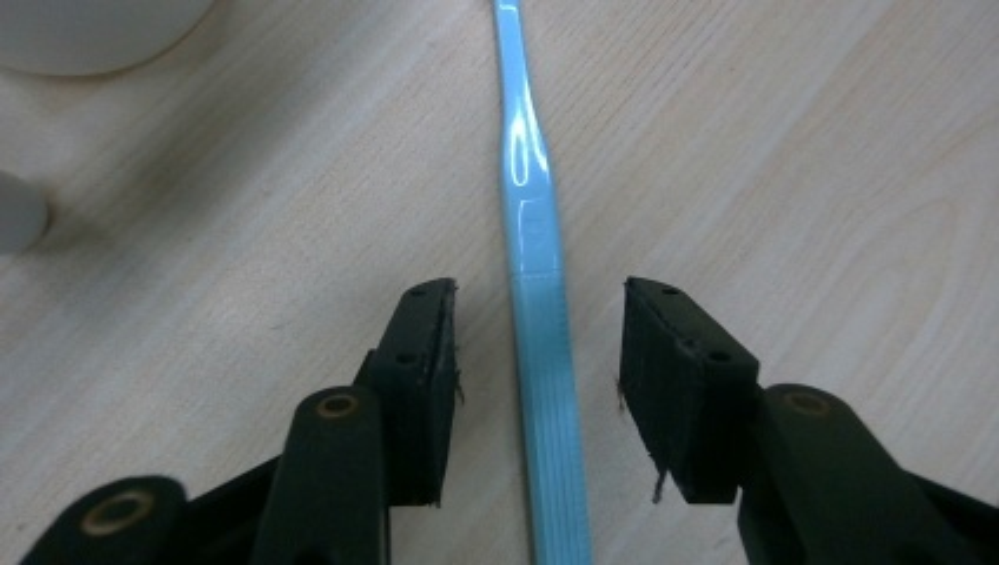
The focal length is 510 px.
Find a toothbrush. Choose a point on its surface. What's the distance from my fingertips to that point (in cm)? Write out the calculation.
Where the fingertips would meet: pixel (543, 316), depth ~ 11.4 cm
Toothbrush: pixel (550, 408), depth ~ 11.6 cm
Ahead = object depth - fingertip depth = 11.6 - 11.4 = 0.2 cm
Right of the fingertips ~ 0.2 cm
Down from the fingertips ~ 2.1 cm
Straight-line distance = sqrt(ahead**2 + right**2 + down**2) = sqrt(0.2**2 + 0.2**2 + 2.1**2) = 2.1 cm
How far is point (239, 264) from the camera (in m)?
0.114
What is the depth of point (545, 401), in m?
0.116
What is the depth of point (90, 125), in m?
0.112
